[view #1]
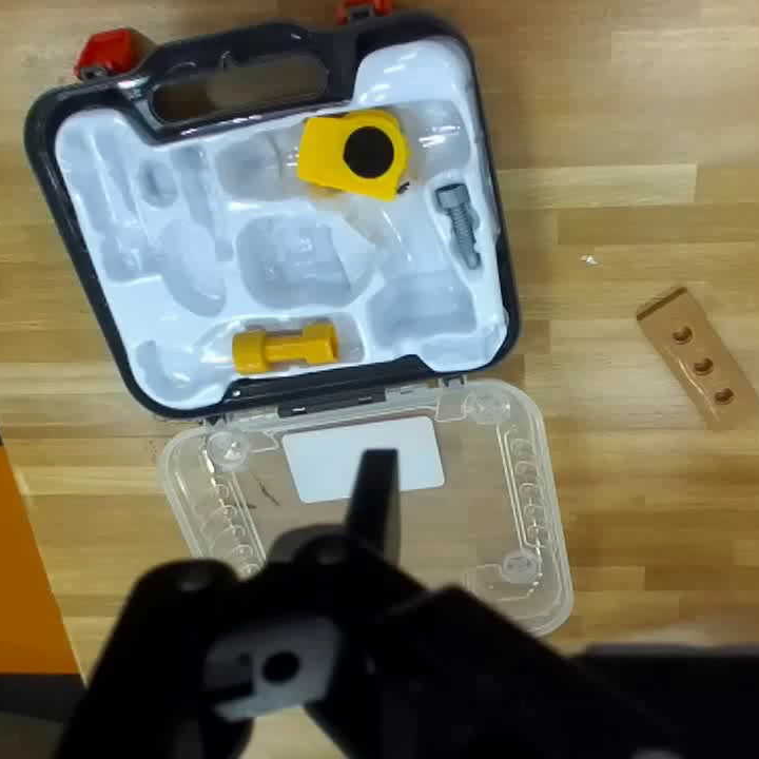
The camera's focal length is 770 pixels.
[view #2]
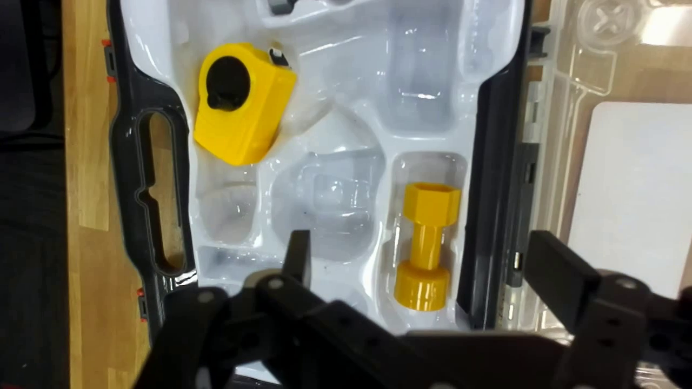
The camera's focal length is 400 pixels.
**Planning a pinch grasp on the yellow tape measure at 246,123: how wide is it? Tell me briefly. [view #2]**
The yellow tape measure at 246,123 is roughly 49 millimetres across.

